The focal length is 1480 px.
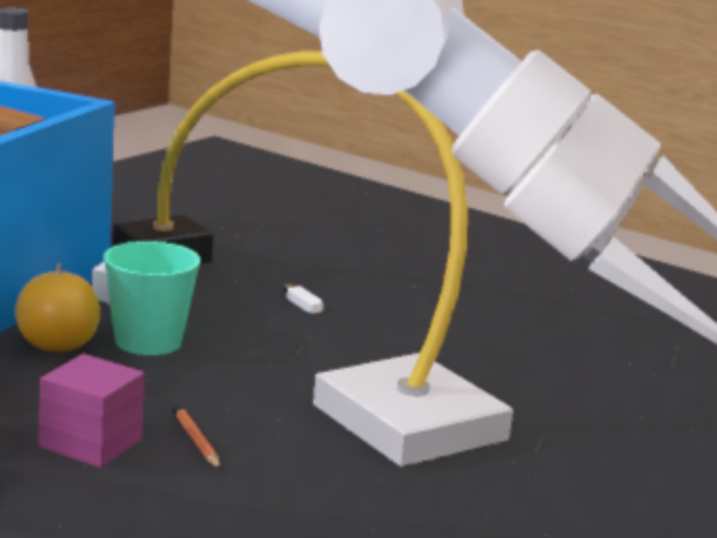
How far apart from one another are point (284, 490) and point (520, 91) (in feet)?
1.230

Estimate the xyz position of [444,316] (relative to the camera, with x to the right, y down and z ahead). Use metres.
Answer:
(0.065, 0.036, 1.144)

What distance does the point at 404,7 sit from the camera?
798 mm

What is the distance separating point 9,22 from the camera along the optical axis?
1403 mm

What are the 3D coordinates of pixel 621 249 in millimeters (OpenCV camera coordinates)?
(135, -10, 794)

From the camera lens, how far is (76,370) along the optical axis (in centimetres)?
106.8

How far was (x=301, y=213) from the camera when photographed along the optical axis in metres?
1.639

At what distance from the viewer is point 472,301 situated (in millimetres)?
1430

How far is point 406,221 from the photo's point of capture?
64.64 inches

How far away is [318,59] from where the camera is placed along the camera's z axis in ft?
4.062

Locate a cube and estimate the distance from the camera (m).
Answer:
(91,410), 1.037 m

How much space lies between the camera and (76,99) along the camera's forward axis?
135.4cm
